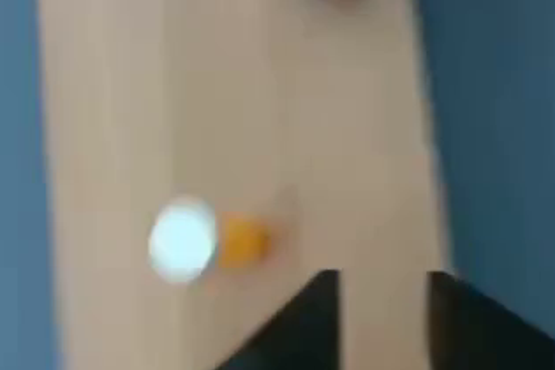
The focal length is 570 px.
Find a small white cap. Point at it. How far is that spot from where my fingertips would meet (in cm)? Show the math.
Where the fingertips would meet: pixel (385, 296), depth ≈ 11.0 cm
Small white cap: pixel (184, 231), depth ≈ 19.6 cm
Ahead = object depth − fingertip depth = 19.6 − 11.0 = 8.6 cm
Right of the fingertips ≈ -6.1 cm
Down from the fingertips ≈ -0.7 cm
Straight-line distance = √(ahead² + right² + down²) = √(8.6² + (-6.1)² + (-0.7)²) = 10.6 cm
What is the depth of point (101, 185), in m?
0.294
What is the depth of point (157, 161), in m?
0.286
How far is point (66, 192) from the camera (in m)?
0.299
